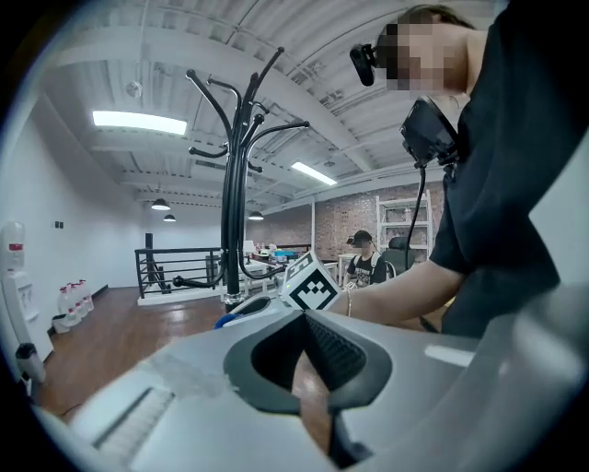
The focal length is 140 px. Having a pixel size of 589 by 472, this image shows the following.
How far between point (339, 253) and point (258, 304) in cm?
385.3

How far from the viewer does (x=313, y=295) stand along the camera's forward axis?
0.181 metres

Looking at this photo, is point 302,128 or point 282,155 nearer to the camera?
point 302,128

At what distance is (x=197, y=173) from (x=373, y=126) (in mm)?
3686

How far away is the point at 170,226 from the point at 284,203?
5.216 metres

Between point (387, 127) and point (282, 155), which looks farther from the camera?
point (282, 155)

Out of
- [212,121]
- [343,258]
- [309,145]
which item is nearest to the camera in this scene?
[212,121]

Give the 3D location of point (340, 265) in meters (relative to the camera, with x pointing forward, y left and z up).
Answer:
(3.243, -1.008, -0.592)

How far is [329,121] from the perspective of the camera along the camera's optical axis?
5.038ft

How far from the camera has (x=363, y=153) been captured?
94.44 inches

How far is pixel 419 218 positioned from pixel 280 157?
329.5 cm

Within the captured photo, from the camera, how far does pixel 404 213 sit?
2581 mm

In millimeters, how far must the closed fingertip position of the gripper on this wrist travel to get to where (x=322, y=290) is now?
81

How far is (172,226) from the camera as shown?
4.939 meters

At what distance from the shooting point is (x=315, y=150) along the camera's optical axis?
2.593 m

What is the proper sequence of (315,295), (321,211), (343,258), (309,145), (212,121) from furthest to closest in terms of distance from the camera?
(321,211) → (343,258) → (309,145) → (212,121) → (315,295)

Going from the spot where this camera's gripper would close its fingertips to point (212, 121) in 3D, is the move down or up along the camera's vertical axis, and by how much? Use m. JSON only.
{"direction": "up", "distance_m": 1.906}

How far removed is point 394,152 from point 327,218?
2.473m

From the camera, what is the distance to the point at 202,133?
1.770m

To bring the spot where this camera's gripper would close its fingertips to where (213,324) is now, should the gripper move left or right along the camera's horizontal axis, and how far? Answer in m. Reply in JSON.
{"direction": "left", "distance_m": 1.167}

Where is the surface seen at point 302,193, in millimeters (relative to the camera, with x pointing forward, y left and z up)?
(4368, -108, 1531)

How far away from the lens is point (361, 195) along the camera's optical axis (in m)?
3.359

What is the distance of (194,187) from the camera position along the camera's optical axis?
3.458 meters

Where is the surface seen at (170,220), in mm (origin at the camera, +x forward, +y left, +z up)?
(4450, 5201, 798)

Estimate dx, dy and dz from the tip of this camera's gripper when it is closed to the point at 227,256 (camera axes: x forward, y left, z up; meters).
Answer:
(0.200, 0.178, 0.014)

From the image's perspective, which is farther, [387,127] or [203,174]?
[203,174]

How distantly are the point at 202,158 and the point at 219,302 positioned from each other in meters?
2.726
